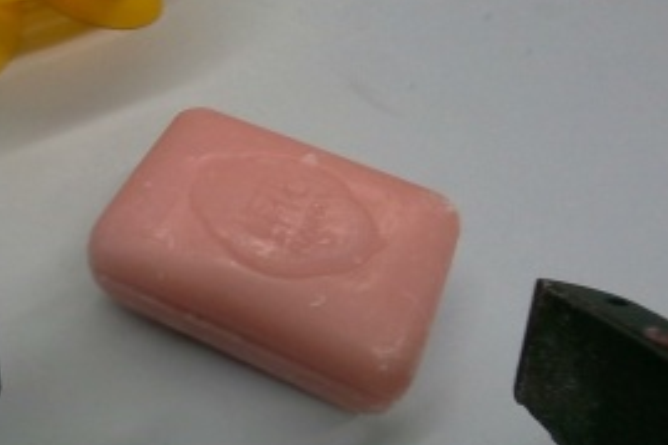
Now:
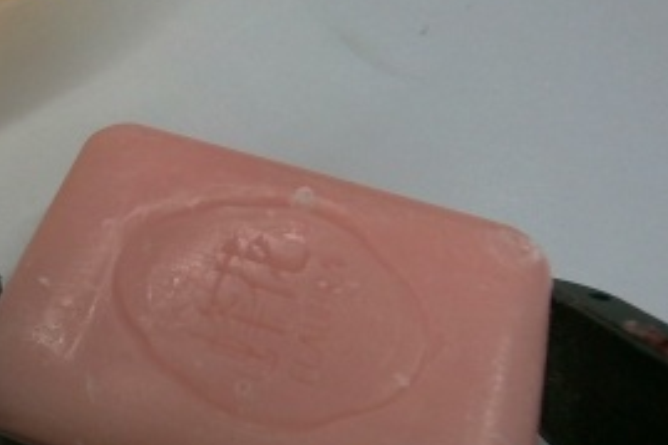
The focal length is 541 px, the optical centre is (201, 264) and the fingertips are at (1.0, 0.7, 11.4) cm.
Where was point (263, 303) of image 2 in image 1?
[279, 211]
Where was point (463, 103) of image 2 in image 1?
[432, 136]
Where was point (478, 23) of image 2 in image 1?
[451, 87]
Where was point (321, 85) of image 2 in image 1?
[334, 114]
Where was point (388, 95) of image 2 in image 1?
[380, 125]
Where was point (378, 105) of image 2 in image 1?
[372, 131]
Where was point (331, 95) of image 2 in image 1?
[340, 121]
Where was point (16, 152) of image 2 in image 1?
[115, 130]
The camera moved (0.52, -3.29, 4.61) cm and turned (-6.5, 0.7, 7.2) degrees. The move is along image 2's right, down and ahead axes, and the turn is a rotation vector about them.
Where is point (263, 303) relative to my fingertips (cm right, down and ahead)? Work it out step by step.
In image 1: (279, 211)
Lens distortion: small
With the camera's turn undone = (279, 211) rotated by (6.5, -0.7, -7.2) degrees = (262, 139)
Disparity in y = 139 − 303 = -164 px
Pixels from centre = 139 − 264 = -125 px
Depth = (focal length × move down − pixels from centre × move ahead) ÷ disparity = (541 × (-3.29) − (-125) × 4.61) ÷ (-164) = (-1779.89 − (-576.25)) ÷ (-164) = -1203.64 ÷ (-164) = 7.3 cm
Right of the camera = (x − centre x) × depth ÷ focal length = (263 − 201) × 7.3 ÷ 541 = 0.8 cm
Down from the camera = (y − centre y) × depth ÷ focal length = (303 − 264) × 7.3 ÷ 541 = 0.5 cm
From the fingertips = (right, down, depth) − fingertips = (0.8, 0.5, 7.3) − (1.0, 0.7, 11.4) = (-0.2, -0.2, -4.1) cm
Between the fingers? maybe
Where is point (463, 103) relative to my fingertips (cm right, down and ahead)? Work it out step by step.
In image 1: (432, 136)
Lens distortion: small
With the camera's turn undone = (432, 136) rotated by (6.5, -0.7, -7.2) degrees = (410, 41)
Disparity in y = 41 − 103 = -62 px
Pixels from centre = 41 − 264 = -223 px
Depth = (focal length × move down − pixels from centre × move ahead) ÷ disparity = (541 × (-3.29) − (-223) × 4.61) ÷ (-62) = (-1779.89 − (-1028.03)) ÷ (-62) = -751.86 ÷ (-62) = 12.1 cm
Right of the camera = (x − centre x) × depth ÷ focal length = (463 − 201) × 12.1 ÷ 541 = 5.9 cm
Down from the camera = (y − centre y) × depth ÷ focal length = (103 − 264) × 12.1 ÷ 541 = -3.6 cm
From the fingertips = (right, down, depth) − fingertips = (5.9, -3.6, 12.1) − (1.0, 0.7, 11.4) = (4.9, -4.3, 0.7) cm
Between the fingers? no
